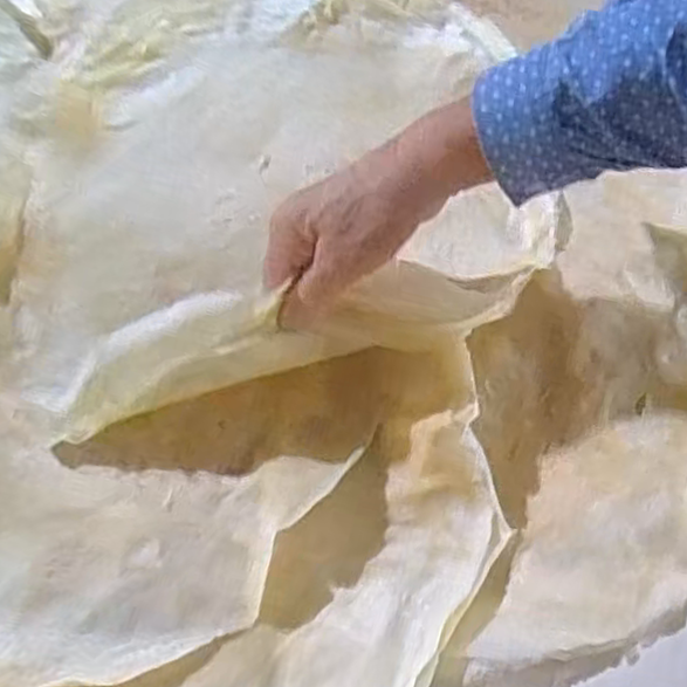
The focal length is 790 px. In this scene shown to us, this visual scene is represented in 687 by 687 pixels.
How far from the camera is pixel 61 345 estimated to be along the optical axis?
54.4 centimetres

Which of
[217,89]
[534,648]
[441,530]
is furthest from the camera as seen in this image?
[217,89]

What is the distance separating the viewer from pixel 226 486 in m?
0.48

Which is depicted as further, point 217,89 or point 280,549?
point 217,89

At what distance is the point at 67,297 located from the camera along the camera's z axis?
1.817ft

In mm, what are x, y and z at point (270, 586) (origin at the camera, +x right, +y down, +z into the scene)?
(-37, 137, 459)

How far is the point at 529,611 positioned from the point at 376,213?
23.1cm

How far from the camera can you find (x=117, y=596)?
0.48 metres

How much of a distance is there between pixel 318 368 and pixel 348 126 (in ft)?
0.60

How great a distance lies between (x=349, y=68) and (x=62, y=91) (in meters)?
0.20

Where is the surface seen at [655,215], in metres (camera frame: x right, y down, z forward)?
(0.204, -0.084, 0.491)

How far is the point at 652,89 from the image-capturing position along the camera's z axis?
0.34 metres

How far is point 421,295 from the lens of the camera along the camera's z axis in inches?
17.41

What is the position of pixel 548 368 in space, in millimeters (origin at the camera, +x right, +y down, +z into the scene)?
(127, 16, 475)

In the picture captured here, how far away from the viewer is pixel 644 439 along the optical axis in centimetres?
44.6

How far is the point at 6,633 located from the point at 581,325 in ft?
1.21

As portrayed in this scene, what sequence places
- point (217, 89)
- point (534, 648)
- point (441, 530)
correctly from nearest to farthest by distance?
point (534, 648) → point (441, 530) → point (217, 89)

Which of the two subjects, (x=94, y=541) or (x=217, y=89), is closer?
(x=94, y=541)

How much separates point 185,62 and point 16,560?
35.1cm

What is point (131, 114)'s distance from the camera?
0.60 meters

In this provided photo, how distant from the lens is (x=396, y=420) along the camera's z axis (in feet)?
1.57

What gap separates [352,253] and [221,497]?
0.558 feet

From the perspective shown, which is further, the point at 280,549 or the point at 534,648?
the point at 280,549
